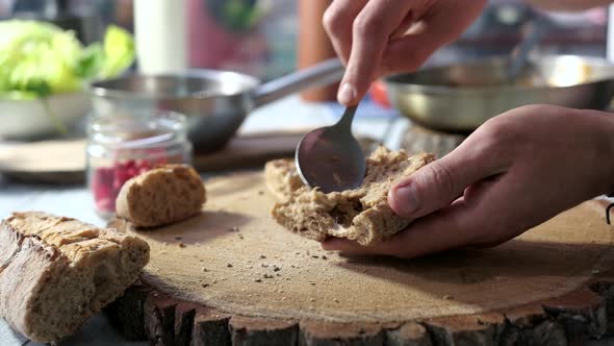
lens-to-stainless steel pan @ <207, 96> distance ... 40.9 in.
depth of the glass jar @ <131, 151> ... 37.0 in.
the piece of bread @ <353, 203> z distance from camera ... 30.7 in.
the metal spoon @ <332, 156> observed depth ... 33.5 in.
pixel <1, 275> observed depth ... 28.7 in.
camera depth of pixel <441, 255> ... 30.5 in.
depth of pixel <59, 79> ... 46.8 in.
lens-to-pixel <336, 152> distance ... 33.5 in.
